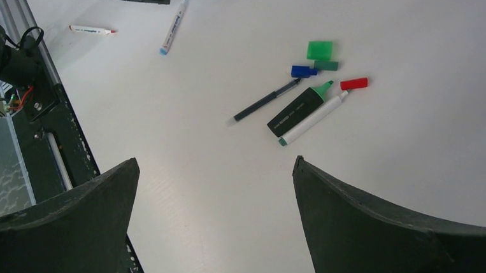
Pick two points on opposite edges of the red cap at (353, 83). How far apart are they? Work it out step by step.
True span ≈ 3.1 cm
Opposite edges: (341, 85), (367, 82)
Apparent span = √((367 - 341)² + (85 - 82)²) = 26 px
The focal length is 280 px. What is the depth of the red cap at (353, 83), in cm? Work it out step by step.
Depth = focal length · true span / apparent span = 280 · 3.1 / 26 = 33.4 cm
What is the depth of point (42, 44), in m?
0.558
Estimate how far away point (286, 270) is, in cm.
31.4
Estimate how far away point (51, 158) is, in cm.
46.4
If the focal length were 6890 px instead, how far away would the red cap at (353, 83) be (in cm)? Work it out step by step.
Depth = focal length · true span / apparent span = 6890 · 3.1 / 26 = 821.5 cm
